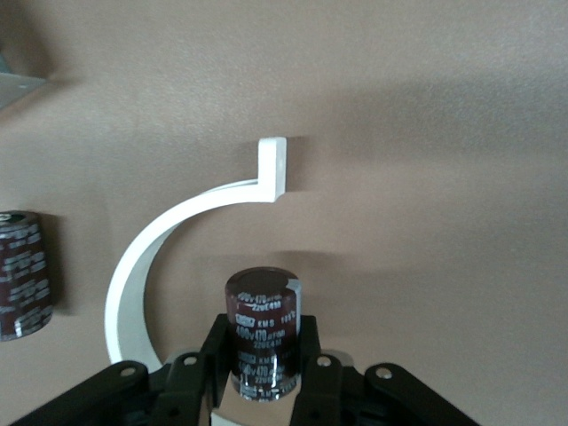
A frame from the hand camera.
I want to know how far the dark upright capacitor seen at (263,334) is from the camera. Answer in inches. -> approximately 5.0 in
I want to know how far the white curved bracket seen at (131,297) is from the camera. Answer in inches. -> approximately 6.8 in
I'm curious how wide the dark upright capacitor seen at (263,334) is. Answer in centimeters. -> approximately 2.6 cm
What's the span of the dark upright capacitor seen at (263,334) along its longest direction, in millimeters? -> approximately 53 mm
